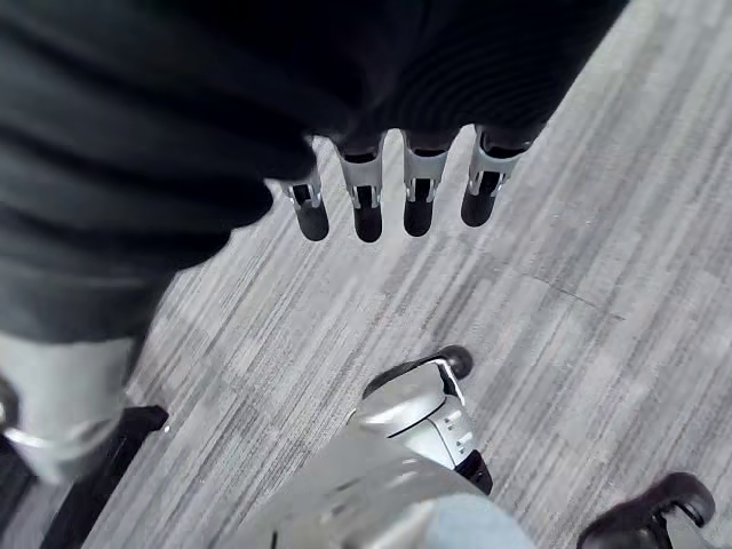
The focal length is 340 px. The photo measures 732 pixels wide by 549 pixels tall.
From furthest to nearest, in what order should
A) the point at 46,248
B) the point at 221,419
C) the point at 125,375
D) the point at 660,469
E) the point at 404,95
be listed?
the point at 221,419, the point at 660,469, the point at 125,375, the point at 404,95, the point at 46,248

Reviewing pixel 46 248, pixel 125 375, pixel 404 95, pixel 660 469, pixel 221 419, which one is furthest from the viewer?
pixel 221 419

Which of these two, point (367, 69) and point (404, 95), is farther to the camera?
point (404, 95)

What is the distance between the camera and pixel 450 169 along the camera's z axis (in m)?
0.692

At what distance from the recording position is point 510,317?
0.602 m

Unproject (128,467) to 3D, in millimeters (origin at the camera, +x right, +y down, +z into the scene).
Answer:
(-507, 399, 757)

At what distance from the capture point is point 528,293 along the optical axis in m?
0.603

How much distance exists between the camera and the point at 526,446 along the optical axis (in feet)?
1.820

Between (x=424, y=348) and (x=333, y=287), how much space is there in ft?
0.719

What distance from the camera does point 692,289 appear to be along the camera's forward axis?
0.541 metres

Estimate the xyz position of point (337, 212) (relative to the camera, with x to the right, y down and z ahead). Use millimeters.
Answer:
(-42, -163, 742)

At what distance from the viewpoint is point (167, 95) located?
1.95 inches

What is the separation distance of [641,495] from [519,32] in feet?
2.227

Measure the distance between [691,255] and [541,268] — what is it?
0.736 feet

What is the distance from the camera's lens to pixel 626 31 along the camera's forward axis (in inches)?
26.12

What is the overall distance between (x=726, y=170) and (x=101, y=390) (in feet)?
2.863

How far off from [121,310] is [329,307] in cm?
61.5

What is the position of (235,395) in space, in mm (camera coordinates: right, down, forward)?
(-255, 225, 717)

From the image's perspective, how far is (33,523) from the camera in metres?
0.771

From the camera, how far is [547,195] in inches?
24.91

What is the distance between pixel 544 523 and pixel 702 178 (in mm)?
624

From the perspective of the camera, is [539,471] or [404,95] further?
[539,471]

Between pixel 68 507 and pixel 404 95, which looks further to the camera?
pixel 68 507
